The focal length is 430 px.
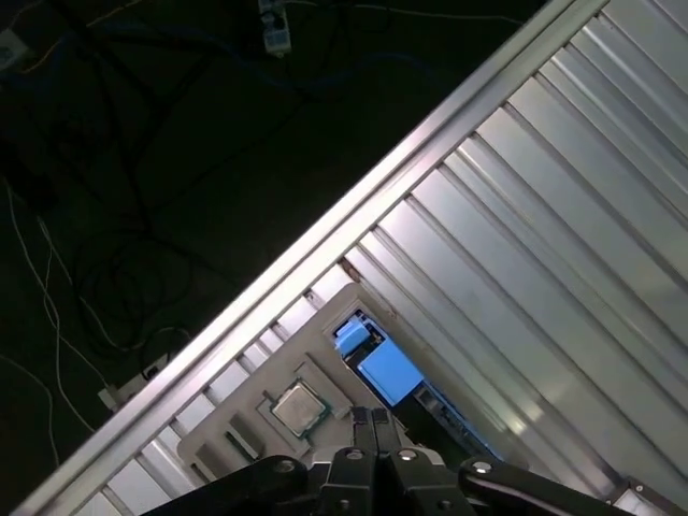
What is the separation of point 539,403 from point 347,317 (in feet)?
0.597

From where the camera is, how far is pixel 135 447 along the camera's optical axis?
1.165 feet

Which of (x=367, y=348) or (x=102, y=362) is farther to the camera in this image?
(x=102, y=362)

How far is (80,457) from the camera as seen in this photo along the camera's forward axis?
35.5 cm

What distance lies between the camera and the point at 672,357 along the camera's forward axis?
1.173 feet

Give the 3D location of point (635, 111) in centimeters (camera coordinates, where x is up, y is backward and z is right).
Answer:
(13.6, -37.0, 25.8)

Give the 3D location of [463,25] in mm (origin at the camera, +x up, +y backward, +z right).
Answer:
(706, -1237, 358)

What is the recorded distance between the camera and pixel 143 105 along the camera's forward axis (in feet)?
3.932

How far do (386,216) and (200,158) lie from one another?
3.202 feet

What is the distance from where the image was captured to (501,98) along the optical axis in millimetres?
370

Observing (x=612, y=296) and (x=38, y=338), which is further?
(x=38, y=338)

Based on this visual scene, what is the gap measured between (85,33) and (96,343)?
78.0cm

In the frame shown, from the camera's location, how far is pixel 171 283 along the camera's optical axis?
1.185 meters

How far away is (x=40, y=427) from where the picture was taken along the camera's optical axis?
3.856ft

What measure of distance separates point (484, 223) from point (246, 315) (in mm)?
218

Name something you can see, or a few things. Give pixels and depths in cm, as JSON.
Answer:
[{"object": "grey tray", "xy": [313, 344], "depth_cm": 35.3}, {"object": "disk", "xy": [389, 372], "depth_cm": 20.2}, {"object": "bench", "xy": [559, 215], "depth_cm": 36.5}]

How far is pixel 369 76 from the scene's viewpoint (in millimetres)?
1221

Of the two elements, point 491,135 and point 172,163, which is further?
point 172,163
